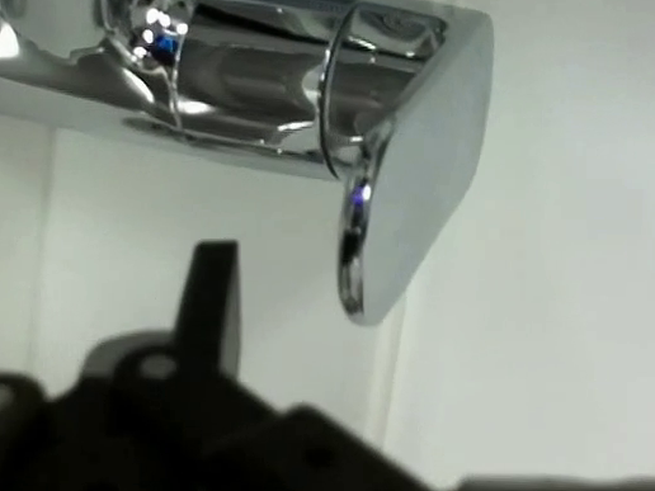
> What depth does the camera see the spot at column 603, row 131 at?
0.297 metres.
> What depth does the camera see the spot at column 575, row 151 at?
0.301 metres.
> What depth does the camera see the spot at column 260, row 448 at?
0.095 metres.
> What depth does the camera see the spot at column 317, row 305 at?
0.342 metres.
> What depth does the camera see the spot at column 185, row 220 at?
0.356 metres.
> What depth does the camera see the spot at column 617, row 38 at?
0.291 metres.
